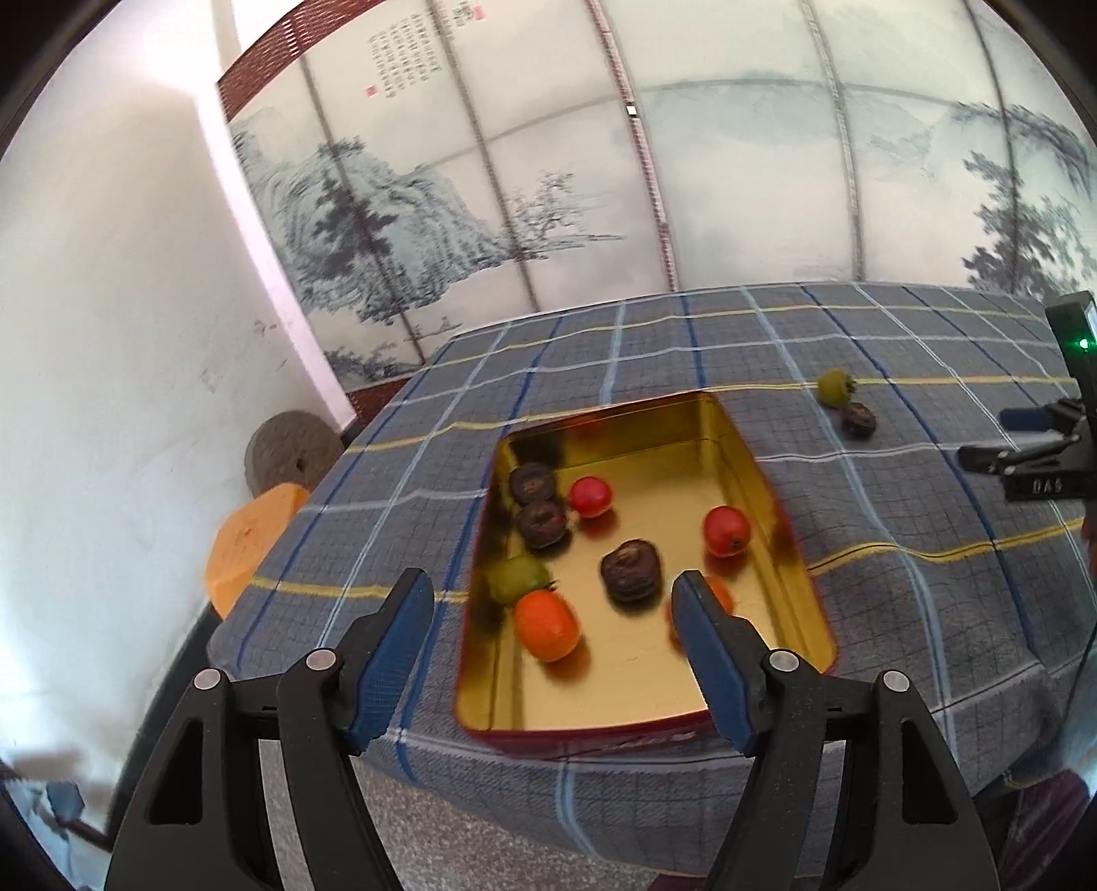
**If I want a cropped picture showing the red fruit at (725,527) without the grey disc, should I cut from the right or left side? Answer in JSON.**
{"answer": "left"}

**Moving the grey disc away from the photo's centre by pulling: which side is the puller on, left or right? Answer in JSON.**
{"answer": "left"}

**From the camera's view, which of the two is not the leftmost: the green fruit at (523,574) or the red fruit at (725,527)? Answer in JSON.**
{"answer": "the red fruit"}

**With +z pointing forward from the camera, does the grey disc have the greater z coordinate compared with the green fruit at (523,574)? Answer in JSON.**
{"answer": "yes"}

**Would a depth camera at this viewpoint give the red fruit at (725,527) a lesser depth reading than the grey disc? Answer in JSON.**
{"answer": "yes"}

